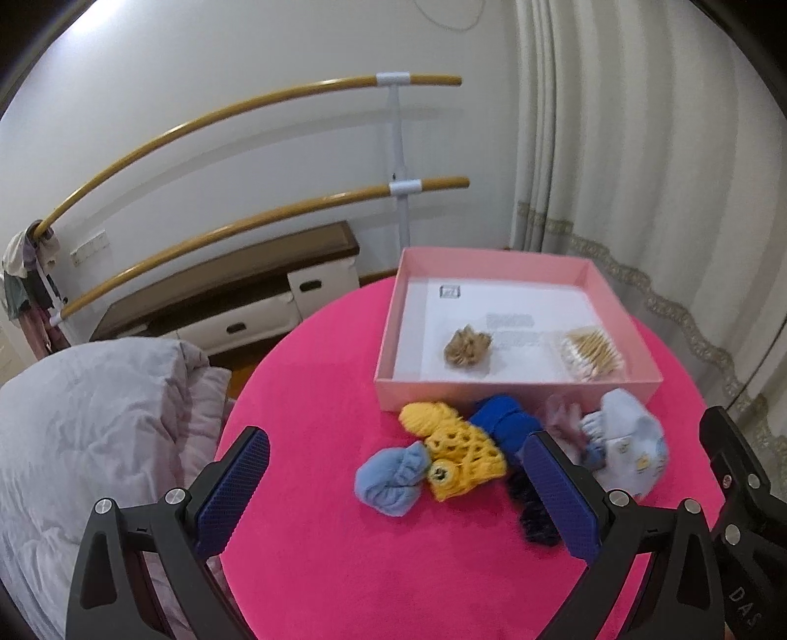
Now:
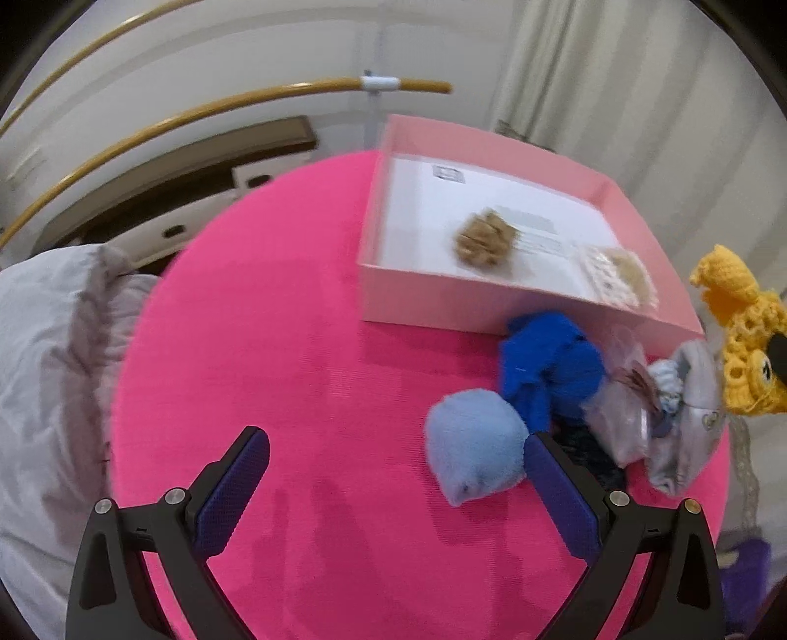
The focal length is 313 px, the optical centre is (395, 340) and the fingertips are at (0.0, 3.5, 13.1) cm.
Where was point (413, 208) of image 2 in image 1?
[418, 325]
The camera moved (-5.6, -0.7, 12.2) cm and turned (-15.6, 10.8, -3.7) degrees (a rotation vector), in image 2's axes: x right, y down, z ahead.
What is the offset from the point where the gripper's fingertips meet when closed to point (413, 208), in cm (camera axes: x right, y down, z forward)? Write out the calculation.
In image 1: (418, 325)
Lens distortion: small
Corrected for the turn = (418, 325) rotated by (15.6, -10.8, 3.7) degrees = (362, 235)
Disparity in x = 362 − 413 = -51 px
Pixels from centre = 362 − 395 = -33 px
Depth = (focal length × move right − pixels from centre × move ahead) ÷ disparity = (313 × (-5.6) − (-33) × 12.2) ÷ (-51) = (-1752.8 − (-402.6)) ÷ (-51) = -1350.2 ÷ (-51) = 26.5 cm
Right of the camera ≈ 1.6 cm
Down from the camera ≈ -12.0 cm
From the fingertips = (right, down, depth) − fingertips = (1.6, -12.0, 26.5) − (0.0, 3.5, 13.1) = (1.6, -15.5, 13.4) cm
Would the fingertips close on that exact spot? no
